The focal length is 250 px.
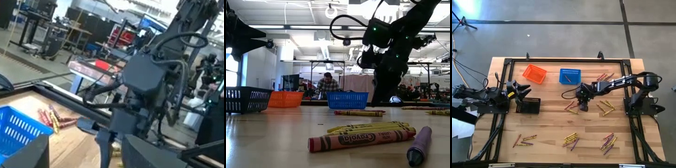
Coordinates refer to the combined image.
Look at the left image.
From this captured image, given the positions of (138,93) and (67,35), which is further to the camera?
(67,35)

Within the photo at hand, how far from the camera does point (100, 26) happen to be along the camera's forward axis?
495.1 centimetres

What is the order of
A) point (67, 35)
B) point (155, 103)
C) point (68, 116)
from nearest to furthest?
point (155, 103) < point (68, 116) < point (67, 35)

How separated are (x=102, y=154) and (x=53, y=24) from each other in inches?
190.85

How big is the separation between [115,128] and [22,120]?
0.611ft

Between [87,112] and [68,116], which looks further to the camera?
[87,112]

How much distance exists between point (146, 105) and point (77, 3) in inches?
189.33

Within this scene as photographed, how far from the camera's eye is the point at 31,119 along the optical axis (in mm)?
459

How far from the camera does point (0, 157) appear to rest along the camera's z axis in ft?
1.026

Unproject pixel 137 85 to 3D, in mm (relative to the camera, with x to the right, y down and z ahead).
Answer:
(36, 3, 384)

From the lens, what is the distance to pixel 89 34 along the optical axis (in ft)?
16.045

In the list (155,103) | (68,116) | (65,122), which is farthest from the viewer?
(68,116)

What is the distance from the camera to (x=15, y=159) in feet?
0.237

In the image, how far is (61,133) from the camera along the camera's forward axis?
0.578 m

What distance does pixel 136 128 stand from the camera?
15.58 inches

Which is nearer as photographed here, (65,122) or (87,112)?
(65,122)

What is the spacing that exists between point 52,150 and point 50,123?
0.126 meters

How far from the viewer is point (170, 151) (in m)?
0.743

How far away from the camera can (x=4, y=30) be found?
16.924 ft

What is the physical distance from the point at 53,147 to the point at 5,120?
11.5cm

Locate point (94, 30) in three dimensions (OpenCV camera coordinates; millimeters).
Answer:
(-372, -1031, 4987)

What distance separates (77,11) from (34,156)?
511.6 centimetres

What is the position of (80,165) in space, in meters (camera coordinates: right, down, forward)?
(-0.063, 0.162, 0.481)
